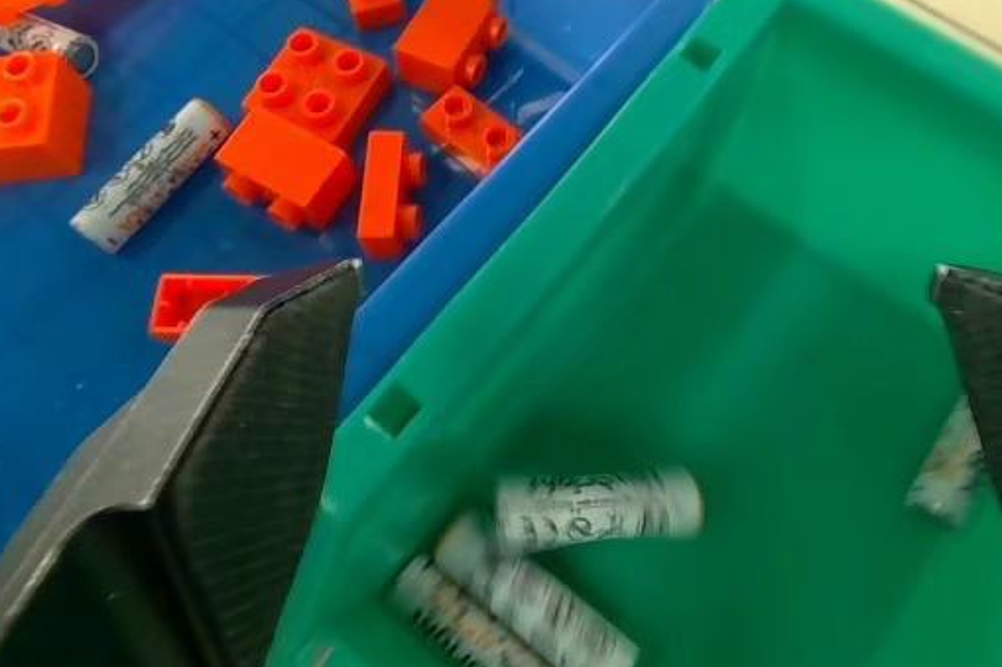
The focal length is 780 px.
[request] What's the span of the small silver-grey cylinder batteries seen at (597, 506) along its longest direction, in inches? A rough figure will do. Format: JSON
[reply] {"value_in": 2}
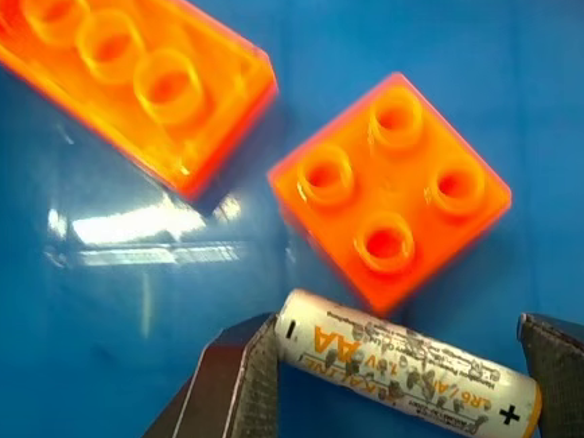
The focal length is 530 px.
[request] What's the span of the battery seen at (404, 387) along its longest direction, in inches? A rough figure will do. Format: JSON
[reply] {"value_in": 2}
